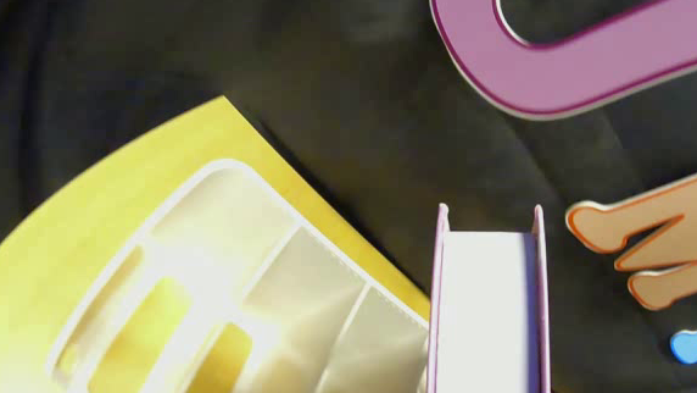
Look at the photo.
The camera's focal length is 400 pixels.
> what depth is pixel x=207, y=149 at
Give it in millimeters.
523mm
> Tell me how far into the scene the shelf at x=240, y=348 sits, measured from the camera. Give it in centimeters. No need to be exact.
40cm
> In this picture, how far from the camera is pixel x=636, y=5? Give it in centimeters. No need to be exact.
23cm
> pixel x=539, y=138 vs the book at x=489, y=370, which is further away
pixel x=539, y=138
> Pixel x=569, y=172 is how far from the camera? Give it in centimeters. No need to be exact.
39cm
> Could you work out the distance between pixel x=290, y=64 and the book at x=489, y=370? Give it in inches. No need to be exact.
18in
